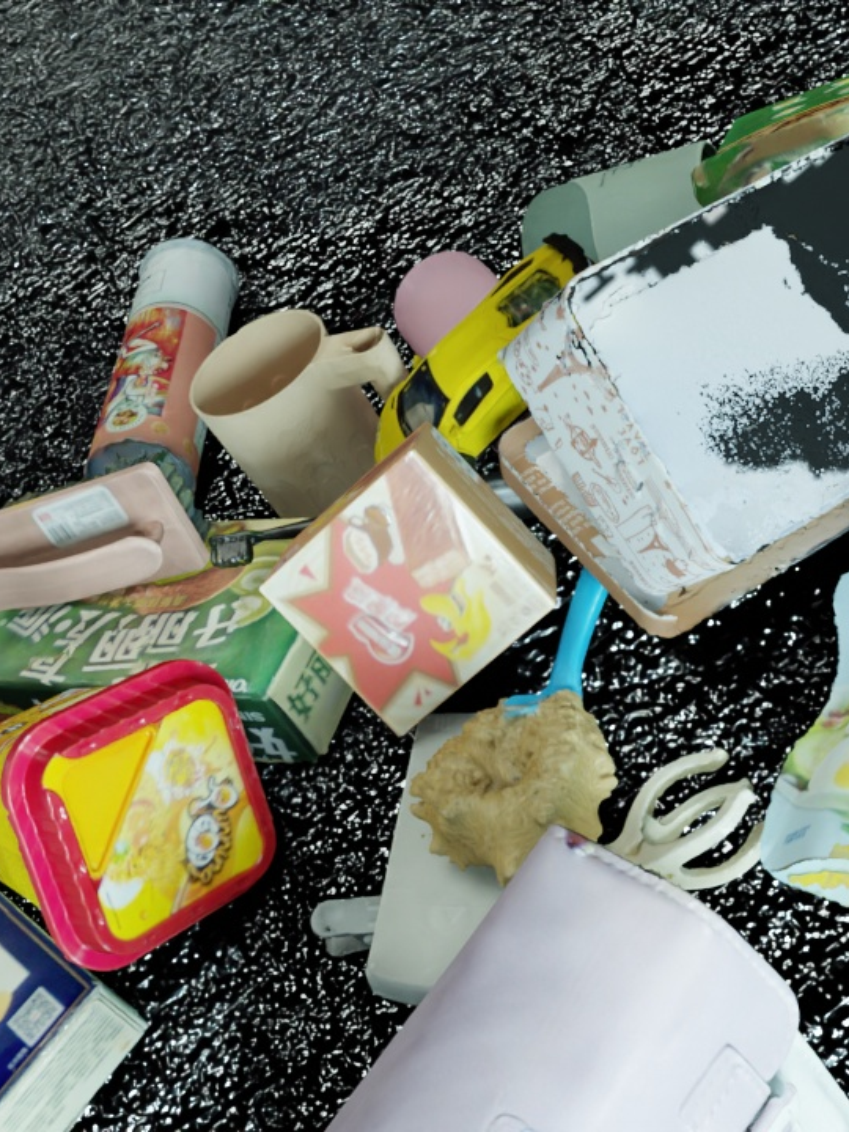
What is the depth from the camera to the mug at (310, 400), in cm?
79.6
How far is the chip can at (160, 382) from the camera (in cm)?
95.5
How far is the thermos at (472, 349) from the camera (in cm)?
78.2
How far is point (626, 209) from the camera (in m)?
0.772
